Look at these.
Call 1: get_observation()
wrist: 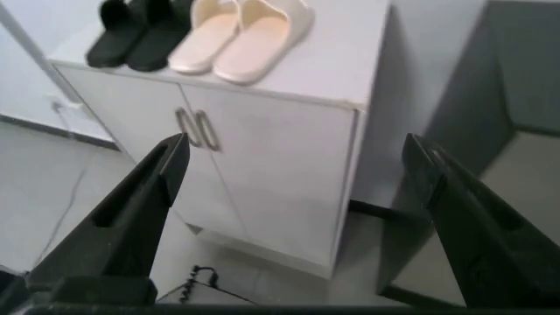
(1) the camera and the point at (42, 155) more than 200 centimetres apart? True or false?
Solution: false
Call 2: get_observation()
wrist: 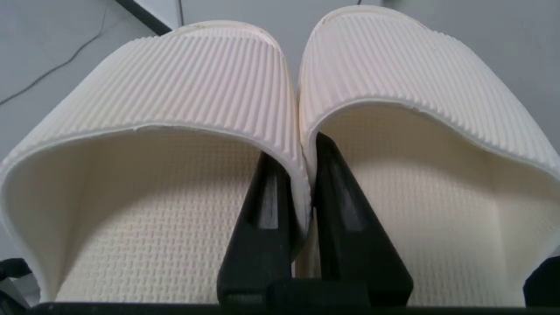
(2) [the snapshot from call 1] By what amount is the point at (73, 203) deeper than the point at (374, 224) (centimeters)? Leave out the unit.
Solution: 19.0
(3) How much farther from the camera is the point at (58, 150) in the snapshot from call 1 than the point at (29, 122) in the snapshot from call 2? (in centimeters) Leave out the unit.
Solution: 40.9
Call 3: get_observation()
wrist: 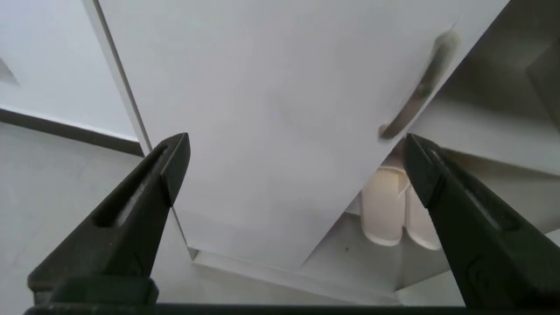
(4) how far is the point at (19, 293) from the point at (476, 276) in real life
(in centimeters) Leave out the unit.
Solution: 86.7
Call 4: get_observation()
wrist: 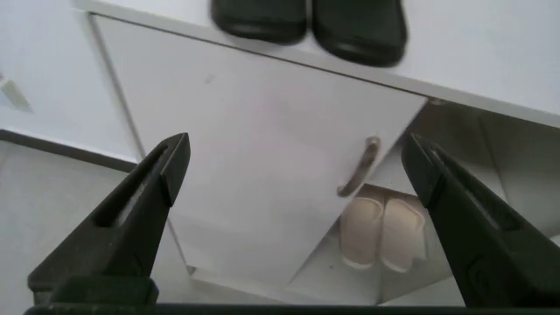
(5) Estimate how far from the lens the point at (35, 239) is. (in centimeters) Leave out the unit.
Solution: 75.3
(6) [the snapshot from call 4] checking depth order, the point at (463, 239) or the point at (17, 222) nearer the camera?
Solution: point at (463, 239)
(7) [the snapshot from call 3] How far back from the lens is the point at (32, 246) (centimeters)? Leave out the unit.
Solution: 67.2
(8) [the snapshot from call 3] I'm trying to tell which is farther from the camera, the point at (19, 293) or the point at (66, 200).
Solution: point at (66, 200)
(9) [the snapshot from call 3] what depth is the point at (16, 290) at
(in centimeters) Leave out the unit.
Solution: 62.3
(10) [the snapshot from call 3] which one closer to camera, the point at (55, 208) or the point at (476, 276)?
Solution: point at (476, 276)
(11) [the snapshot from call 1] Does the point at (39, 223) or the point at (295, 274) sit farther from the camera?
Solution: point at (39, 223)
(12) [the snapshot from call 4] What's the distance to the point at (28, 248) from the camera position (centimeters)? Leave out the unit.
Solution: 74.1
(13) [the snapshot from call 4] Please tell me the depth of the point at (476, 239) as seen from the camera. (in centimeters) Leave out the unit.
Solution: 7.9
